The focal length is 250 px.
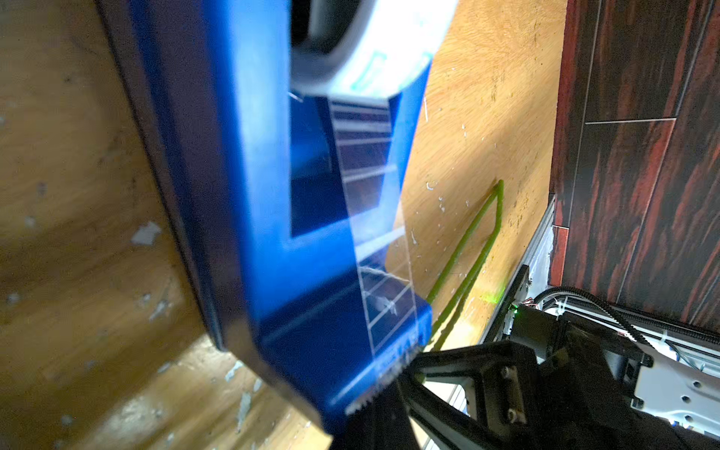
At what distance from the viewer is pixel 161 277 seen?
0.08 m

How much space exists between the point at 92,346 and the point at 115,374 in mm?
11

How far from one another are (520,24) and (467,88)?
0.441ft

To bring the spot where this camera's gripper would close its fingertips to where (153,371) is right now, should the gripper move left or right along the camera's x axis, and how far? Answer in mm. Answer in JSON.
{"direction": "left", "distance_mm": 69}

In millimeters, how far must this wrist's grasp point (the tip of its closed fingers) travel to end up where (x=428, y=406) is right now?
79

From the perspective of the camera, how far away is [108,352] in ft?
0.24

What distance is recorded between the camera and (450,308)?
256 millimetres

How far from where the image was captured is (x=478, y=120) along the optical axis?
9.07 inches

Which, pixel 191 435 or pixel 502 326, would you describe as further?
pixel 502 326

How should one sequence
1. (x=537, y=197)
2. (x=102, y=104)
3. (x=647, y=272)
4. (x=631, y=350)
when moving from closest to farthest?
(x=102, y=104) < (x=631, y=350) < (x=537, y=197) < (x=647, y=272)

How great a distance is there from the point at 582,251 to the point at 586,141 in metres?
0.24

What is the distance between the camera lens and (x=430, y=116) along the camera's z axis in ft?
0.56

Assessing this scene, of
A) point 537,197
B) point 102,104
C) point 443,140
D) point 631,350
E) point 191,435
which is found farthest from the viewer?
point 537,197

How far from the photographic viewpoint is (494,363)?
162 mm

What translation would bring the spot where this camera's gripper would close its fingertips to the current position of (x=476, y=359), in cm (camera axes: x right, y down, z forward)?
(7.1, 3.0, 6.9)

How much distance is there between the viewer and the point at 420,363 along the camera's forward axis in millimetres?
162

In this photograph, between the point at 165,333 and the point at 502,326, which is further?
the point at 502,326

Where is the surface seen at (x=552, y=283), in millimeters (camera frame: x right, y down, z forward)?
(478, 137, 649)

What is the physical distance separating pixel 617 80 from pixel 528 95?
0.672 ft

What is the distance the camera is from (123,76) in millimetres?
63

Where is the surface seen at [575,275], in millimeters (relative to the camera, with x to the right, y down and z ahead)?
(500, 109, 603)

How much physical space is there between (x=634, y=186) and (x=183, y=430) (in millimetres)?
673

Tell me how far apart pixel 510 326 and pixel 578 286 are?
1.161 ft

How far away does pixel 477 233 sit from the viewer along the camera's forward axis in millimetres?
277

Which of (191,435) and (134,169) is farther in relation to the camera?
(191,435)

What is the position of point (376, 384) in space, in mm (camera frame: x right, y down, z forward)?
(3, 40, 68)

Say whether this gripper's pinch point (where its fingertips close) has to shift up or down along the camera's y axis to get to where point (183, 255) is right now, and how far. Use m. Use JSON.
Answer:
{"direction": "up", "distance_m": 0.042}
